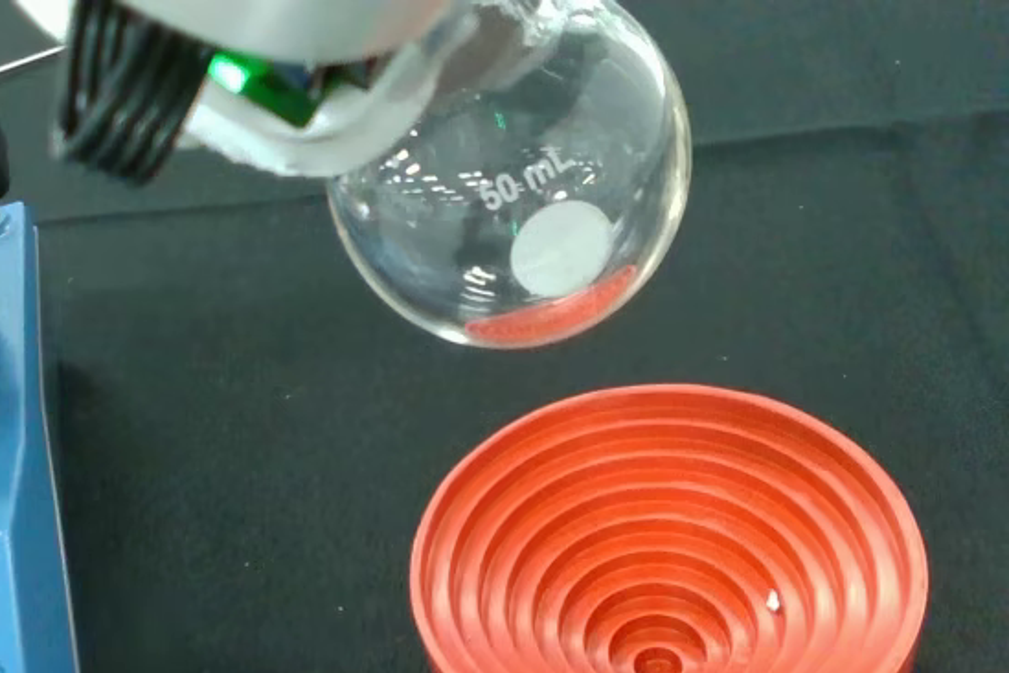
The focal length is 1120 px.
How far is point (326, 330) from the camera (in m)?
0.365
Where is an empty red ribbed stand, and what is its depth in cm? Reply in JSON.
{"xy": [669, 616], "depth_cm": 24.8}
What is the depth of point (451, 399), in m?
0.330
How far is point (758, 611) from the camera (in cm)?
23.3
